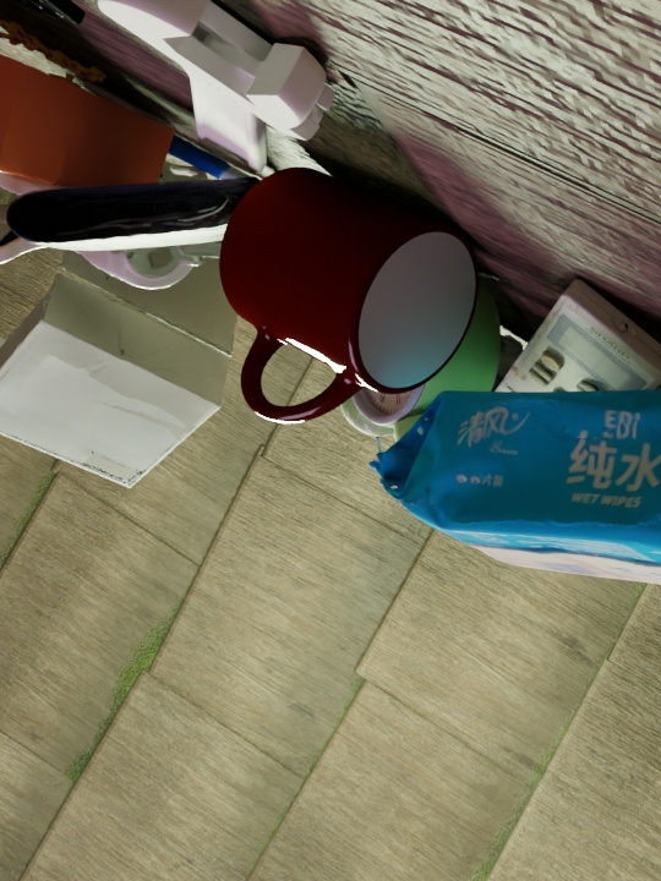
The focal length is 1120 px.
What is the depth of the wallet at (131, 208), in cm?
55.1
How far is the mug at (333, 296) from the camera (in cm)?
47.1
